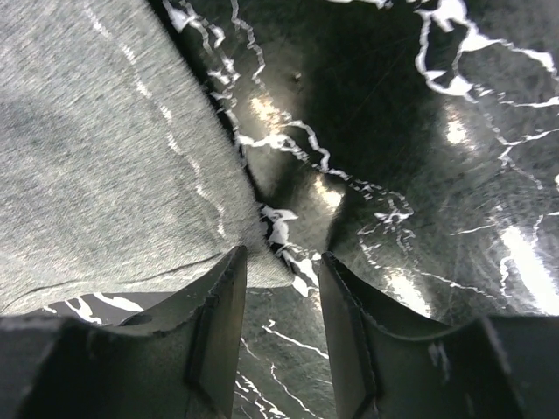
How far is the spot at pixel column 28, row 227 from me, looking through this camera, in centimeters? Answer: Depth: 18.8 centimeters.
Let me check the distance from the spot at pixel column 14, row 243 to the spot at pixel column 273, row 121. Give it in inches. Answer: About 7.0 inches apart.
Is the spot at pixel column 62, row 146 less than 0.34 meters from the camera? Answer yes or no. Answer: yes
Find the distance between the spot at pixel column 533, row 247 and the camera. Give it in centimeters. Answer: 12.3 centimeters from the camera.
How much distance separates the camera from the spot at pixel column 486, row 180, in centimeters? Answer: About 11.4 centimeters from the camera.
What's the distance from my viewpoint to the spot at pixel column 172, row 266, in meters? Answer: It's about 0.181 meters away.
